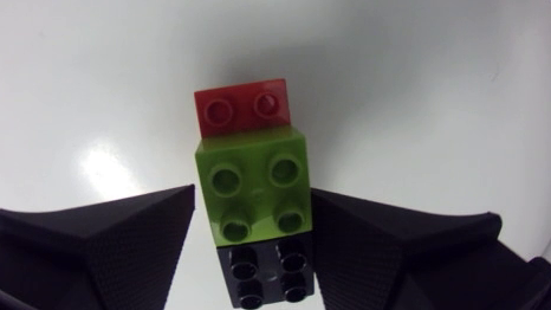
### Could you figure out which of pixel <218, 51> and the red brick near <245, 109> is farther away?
pixel <218, 51>

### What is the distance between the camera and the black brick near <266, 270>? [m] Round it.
0.10 metres

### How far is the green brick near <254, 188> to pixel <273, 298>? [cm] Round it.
6 centimetres

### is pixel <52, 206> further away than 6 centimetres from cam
yep

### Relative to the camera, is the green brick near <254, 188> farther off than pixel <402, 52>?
nope

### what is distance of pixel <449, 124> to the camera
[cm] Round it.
18 centimetres

